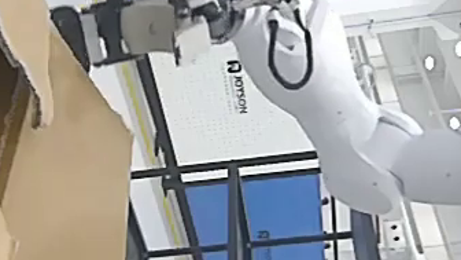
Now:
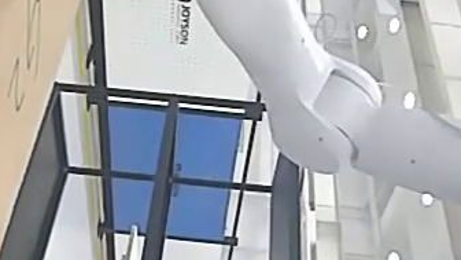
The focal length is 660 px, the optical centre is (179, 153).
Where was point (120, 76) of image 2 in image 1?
[189, 154]
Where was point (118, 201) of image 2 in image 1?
out of view
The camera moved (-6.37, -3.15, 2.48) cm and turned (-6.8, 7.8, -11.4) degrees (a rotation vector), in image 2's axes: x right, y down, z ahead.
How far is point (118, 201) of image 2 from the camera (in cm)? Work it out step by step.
In image 1: out of view, so can't triangulate
Depth ≈ 373.1 cm
